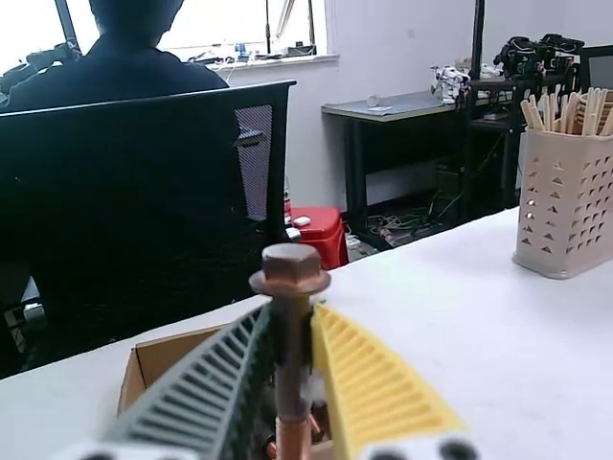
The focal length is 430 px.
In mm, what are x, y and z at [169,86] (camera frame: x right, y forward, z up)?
(-269, 853, 281)

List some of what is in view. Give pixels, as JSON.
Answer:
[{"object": "copper bolt", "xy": [290, 275]}, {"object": "cardboard box", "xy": [158, 359]}]

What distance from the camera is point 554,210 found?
0.586m

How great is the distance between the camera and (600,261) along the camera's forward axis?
0.618 meters

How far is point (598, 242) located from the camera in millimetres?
602

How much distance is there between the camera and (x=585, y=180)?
0.545 m

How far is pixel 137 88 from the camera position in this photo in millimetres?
827

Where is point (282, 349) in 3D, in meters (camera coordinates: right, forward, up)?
(-0.007, 0.125, -0.034)

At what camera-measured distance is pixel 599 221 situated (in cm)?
58.5

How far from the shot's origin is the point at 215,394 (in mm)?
92

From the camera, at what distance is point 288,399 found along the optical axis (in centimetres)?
13.1
